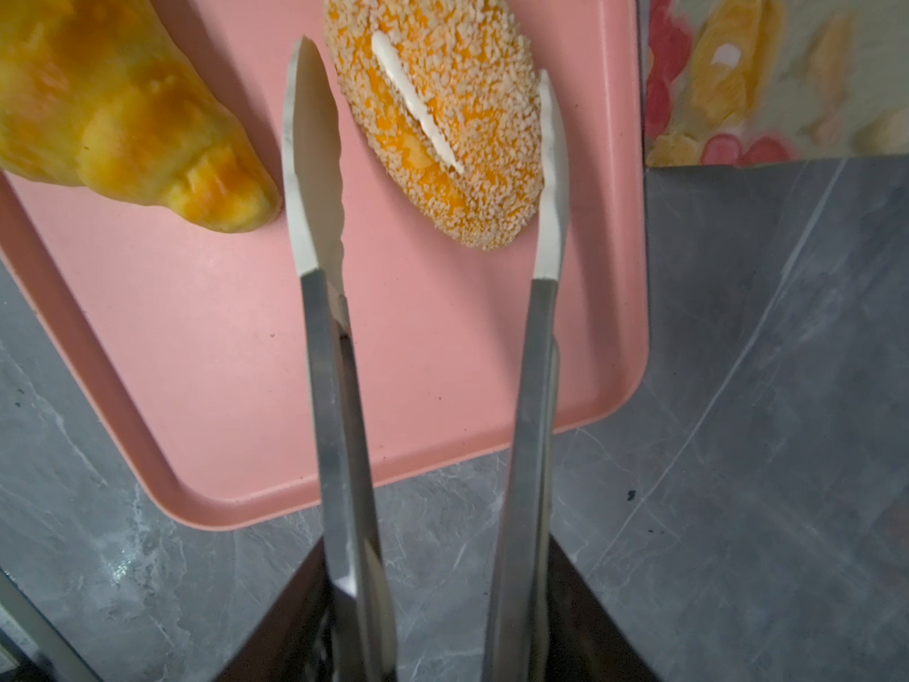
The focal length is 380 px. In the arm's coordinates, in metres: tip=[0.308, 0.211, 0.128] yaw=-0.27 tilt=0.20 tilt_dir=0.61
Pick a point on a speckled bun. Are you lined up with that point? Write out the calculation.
Speckled bun: at (462, 46)
Spot straight below the gripper: (401, 362)
Offset right in the image ≈ 0.017 m
Offset up in the image ≈ 0.117 m
Image right, in the arm's axes = (cos(yaw), sin(yaw)) = (cos(-0.27), sin(-0.27)) = (0.964, -0.267)
Image up, in the arm's axes = (-sin(yaw), cos(yaw)) = (0.267, 0.964)
Move = offset right × image right + offset up × image up = 0.017 × (0.964, -0.267) + 0.117 × (0.267, 0.964) = (0.048, 0.108) m
Target = tip + move = (0.308, 0.211) + (0.048, 0.108) = (0.356, 0.319) m
Length of the move = √(0.048² + 0.108²) = 0.118 m
Lined up (within 0.02 m)? 0.118 ≥ 0.02, so no
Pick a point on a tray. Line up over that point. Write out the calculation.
Tray: at (166, 306)
Spot straight below the gripper: (401, 362)
Offset right in the image ≈ -0.109 m
Offset up in the image ≈ 0.032 m
Image right, in the arm's axes = (cos(yaw), sin(yaw)) = (cos(-0.27), sin(-0.27)) = (0.964, -0.267)
Image up, in the arm's axes = (-sin(yaw), cos(yaw)) = (0.267, 0.964)
Move = offset right × image right + offset up × image up = -0.109 × (0.964, -0.267) + 0.032 × (0.267, 0.964) = (-0.097, 0.060) m
Target = tip + move = (0.308, 0.211) + (-0.097, 0.060) = (0.211, 0.271) m
Length of the move = √((-0.097)² + 0.060²) = 0.114 m
Lined up before moving (within 0.02 m)? 0.114 ≥ 0.02, so no
